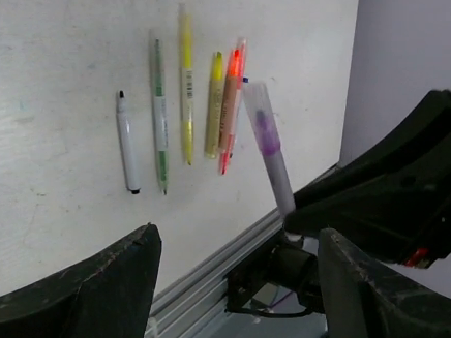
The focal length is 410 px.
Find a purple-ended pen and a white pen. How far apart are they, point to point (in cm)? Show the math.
Purple-ended pen: at (272, 142), depth ≈ 19.9 cm
White pen: at (131, 175), depth ≈ 34.0 cm
Gap in the image plane ≈ 11.1 cm
Depth gap = 34.0 − 19.9 = 14.1 cm
Total distance = √(gap in the image plane² + depth gap²) = √(11.1² + 14.1²) = 17.9 cm
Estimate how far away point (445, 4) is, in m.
0.607
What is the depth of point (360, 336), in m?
0.089
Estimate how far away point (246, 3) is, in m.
0.409
